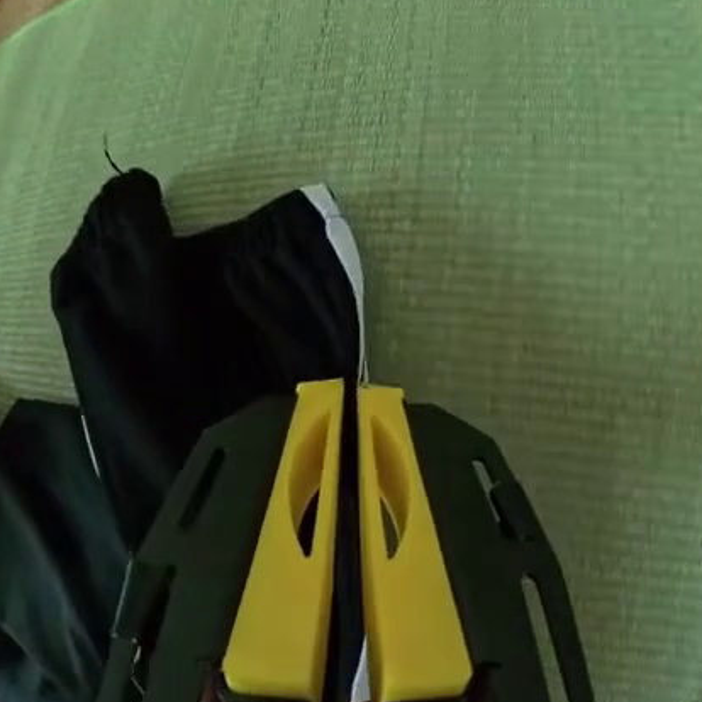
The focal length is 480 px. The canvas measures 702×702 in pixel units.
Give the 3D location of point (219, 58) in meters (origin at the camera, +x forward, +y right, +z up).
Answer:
(0.323, -0.099, 0.223)

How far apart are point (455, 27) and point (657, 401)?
245 mm

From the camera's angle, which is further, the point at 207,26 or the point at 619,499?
the point at 207,26

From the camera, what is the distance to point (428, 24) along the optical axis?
26.7 cm

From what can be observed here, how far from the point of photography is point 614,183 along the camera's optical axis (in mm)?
216

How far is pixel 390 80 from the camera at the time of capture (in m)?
0.268

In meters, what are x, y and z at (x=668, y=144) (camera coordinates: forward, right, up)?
(0.209, 0.165, 0.112)

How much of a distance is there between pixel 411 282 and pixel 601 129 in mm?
133

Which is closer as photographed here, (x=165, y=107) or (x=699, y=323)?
(x=699, y=323)

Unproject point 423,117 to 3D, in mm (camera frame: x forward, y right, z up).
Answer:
(257, 40, 133)

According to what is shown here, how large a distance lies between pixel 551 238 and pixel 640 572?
0.168 meters

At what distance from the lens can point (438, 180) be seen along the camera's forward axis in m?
0.248

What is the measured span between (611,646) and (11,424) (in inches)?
17.25

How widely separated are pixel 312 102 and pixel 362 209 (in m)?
0.088

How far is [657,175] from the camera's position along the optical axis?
20.9 cm

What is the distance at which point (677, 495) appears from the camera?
7.33 inches

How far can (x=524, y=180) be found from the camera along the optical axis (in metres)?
0.232

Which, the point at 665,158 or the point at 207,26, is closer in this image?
the point at 665,158

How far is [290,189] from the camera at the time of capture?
280mm

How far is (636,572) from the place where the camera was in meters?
0.187

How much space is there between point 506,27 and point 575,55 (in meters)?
0.046
